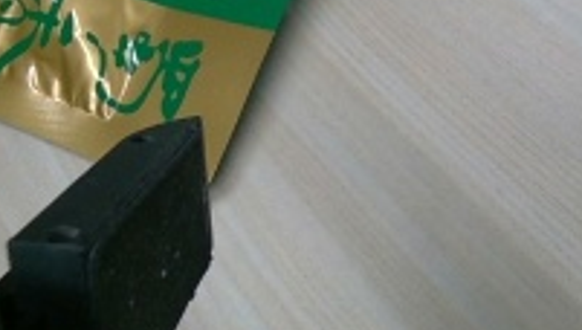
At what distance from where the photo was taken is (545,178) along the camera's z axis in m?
0.169

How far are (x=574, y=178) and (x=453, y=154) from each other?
0.114 ft

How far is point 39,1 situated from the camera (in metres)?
0.243

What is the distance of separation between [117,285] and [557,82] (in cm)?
14.6

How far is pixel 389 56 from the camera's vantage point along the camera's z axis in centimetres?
19.7

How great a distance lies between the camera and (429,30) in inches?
7.65

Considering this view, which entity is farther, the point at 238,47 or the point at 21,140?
the point at 21,140

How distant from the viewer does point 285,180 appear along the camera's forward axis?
0.645ft

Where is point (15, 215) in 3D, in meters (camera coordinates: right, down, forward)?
(-0.090, 0.016, 0.227)

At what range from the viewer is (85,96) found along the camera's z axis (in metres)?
0.229

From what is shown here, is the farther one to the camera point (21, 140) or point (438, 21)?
point (21, 140)

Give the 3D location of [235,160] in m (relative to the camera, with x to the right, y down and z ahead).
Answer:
(-0.016, -0.002, 0.204)

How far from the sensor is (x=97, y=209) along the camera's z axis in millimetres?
74

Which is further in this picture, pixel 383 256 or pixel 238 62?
pixel 238 62

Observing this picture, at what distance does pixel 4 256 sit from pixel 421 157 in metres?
0.140

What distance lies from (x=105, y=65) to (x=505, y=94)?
13.7 centimetres

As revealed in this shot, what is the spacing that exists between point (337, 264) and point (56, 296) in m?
0.121

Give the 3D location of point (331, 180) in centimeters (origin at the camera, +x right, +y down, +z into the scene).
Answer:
(1.3, 0.5, 19.1)

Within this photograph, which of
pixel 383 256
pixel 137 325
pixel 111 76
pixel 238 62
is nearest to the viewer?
pixel 137 325

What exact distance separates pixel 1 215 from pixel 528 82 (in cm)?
17.9

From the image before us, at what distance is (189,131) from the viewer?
0.095 meters

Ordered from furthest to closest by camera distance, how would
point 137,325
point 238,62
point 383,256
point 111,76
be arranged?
point 111,76 → point 238,62 → point 383,256 → point 137,325

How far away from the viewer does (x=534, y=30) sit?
0.182 m
